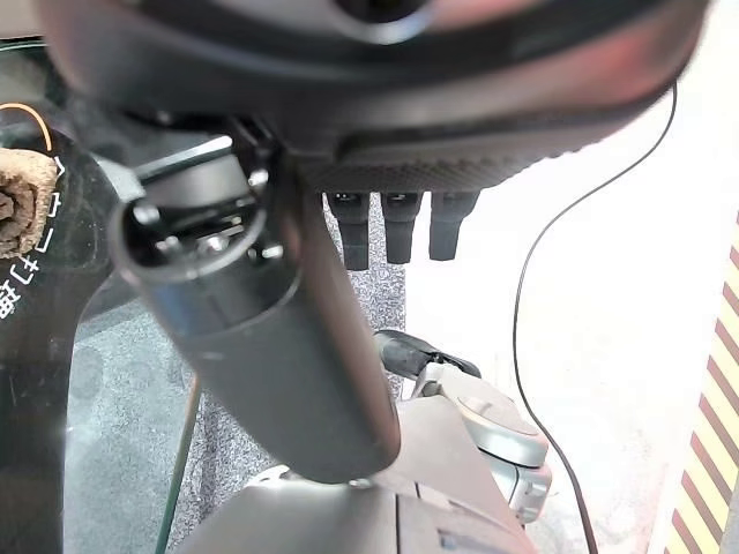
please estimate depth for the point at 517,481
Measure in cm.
27.0cm
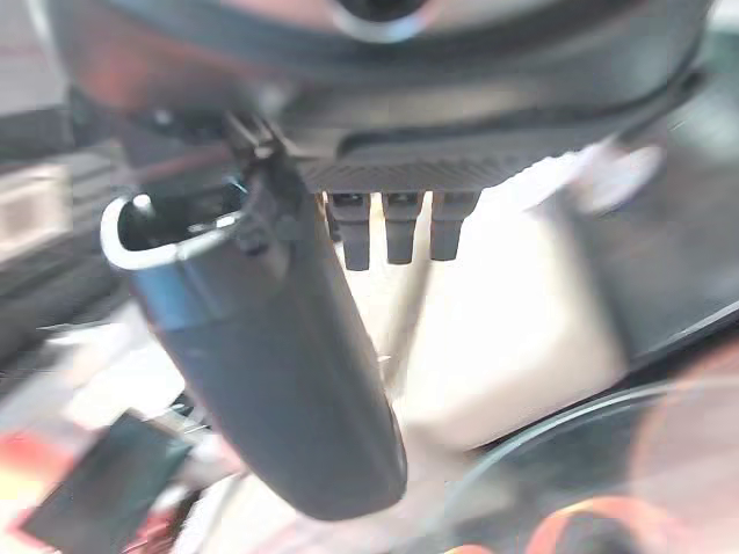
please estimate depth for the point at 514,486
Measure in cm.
24.9cm
